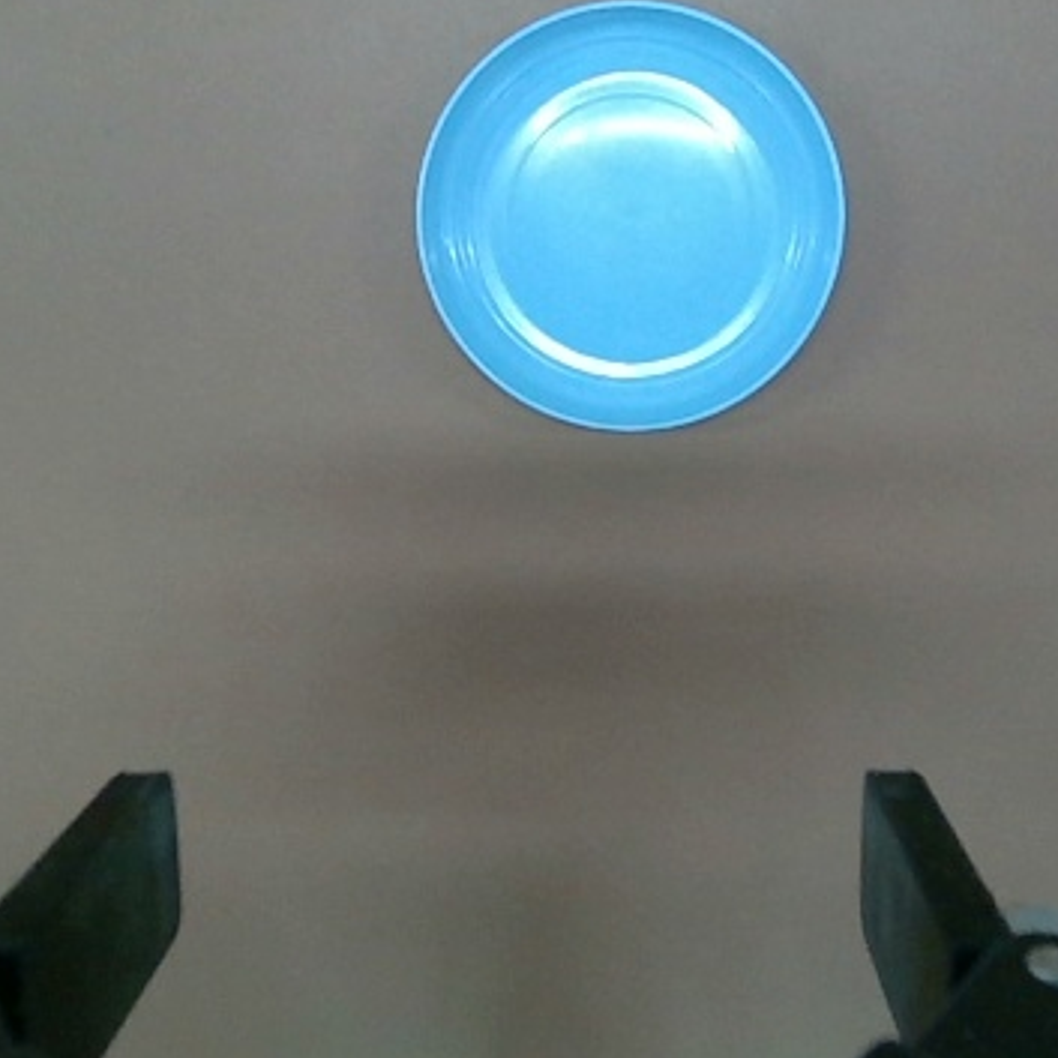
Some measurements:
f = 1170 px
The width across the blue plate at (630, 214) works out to 20 centimetres.
